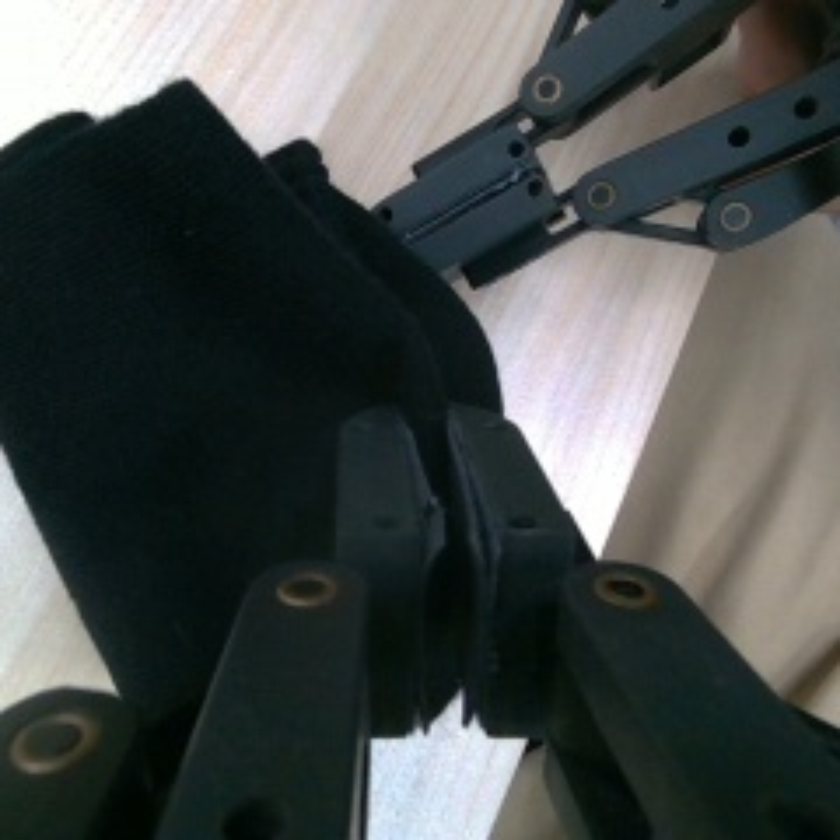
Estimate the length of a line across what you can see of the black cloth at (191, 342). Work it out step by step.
Real size ~ 7.2 cm
Edge pixels: (26, 493), (346, 201)
Size in pixels = sqrt((346 - 26)**2 + (493 - 201)**2) = 433 px
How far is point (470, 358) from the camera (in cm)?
13.8
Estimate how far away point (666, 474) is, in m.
0.285
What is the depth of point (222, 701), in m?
0.058
